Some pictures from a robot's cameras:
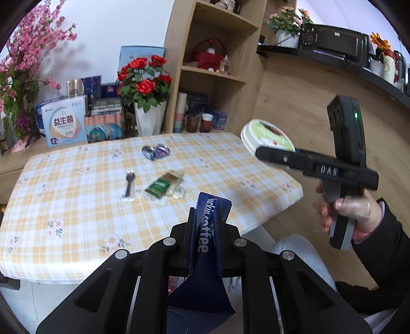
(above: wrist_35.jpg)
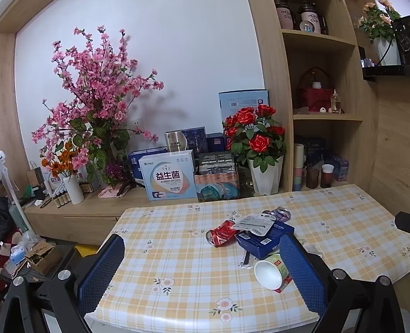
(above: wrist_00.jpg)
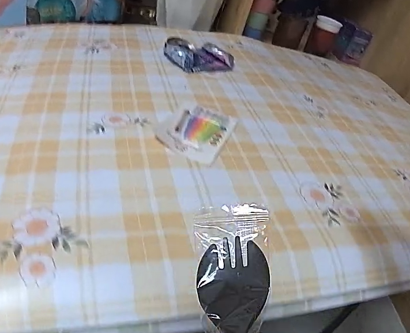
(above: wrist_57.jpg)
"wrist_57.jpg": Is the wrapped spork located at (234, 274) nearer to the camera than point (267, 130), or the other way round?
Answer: The wrapped spork located at (234, 274)
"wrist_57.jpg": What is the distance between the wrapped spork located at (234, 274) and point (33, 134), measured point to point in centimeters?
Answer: 28.7 cm
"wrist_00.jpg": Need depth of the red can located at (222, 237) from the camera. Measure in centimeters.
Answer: 55.2 cm
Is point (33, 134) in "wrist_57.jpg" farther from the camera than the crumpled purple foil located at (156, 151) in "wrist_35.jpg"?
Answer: No
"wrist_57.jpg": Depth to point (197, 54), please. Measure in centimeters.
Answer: 52.6 cm
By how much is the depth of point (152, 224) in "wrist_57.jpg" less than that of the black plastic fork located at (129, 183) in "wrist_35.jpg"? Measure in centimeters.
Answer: 16.9 cm
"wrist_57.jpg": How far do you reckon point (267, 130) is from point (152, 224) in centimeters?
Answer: 21.8 cm
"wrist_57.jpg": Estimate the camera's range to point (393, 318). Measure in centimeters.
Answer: 84.4 cm
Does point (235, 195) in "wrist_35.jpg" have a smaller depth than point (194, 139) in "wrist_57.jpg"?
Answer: No
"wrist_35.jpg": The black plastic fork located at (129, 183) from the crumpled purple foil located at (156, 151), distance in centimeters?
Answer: 20.7 cm
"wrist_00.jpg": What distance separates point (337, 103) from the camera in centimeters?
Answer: 76.0 cm
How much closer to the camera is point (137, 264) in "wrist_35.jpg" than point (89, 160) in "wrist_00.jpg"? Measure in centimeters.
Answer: 102.1 cm
